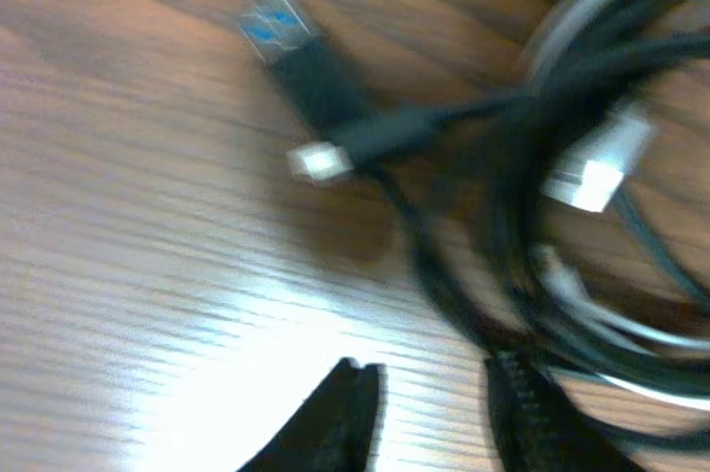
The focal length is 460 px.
What planar move lines the claw up with the blue tongue near (275, 24), no forward motion (inches)?
1.3 inches to the left, then 2.6 inches up
As the gripper's camera sees it, which way, up or down, to aim at the small white plug near (592, 174)?
Up
In the photo, does the small white plug near (592, 174) appear to the left of the hand?
No
